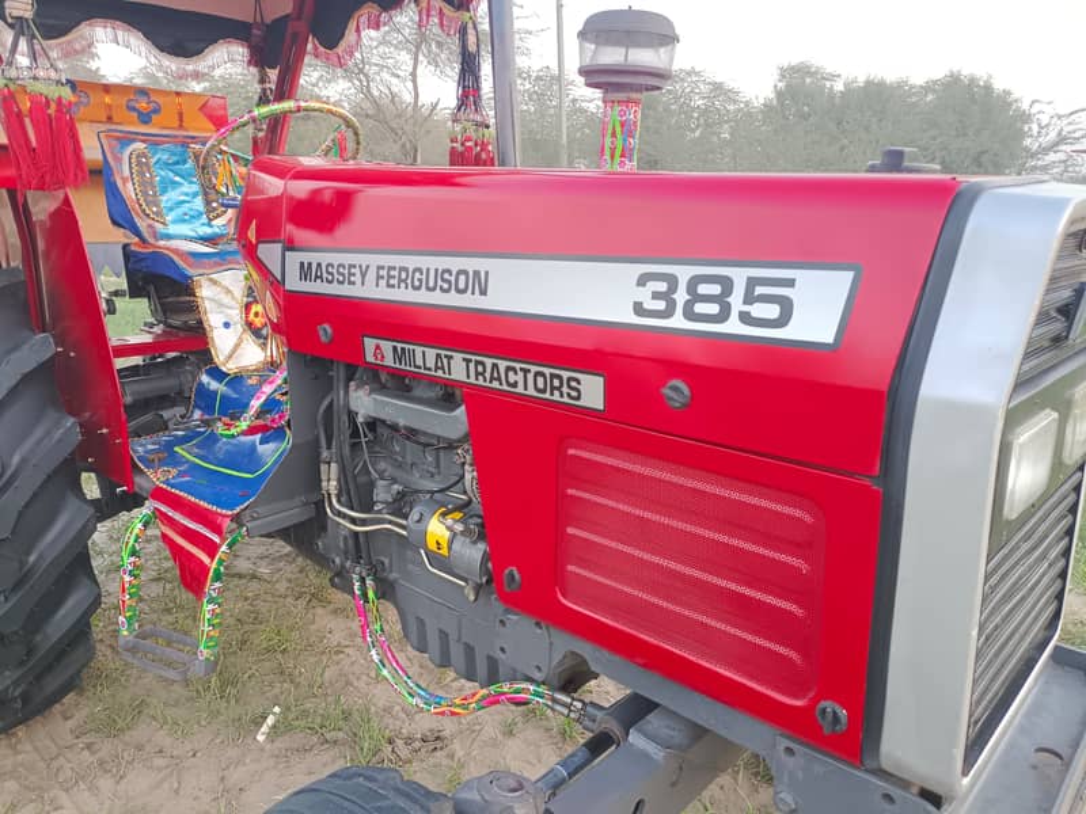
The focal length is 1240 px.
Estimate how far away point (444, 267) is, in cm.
214.5
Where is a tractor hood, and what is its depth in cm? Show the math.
Pixel: (615, 288)
Edges: (246, 250), (908, 326)
Size in pixels = √((908 - 246)² + (326 - 250)²) = 666 px
Physical size ≈ 102.2 cm
Depth = focal length × physical size / size in pixels = 1240 × 102.2 / 666 = 190.3 cm
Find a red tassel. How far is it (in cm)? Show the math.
Pixel: (44, 143)
Edges: (37, 94), (50, 189)
Size in pixels = √((50 - 37)² + (189 - 94)²) = 96 px
Physical size ≈ 21.1 cm
Depth = focal length × physical size / size in pixels = 1240 × 21.1 / 96 = 272.5 cm
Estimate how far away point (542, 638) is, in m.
2.266
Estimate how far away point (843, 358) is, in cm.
169.5
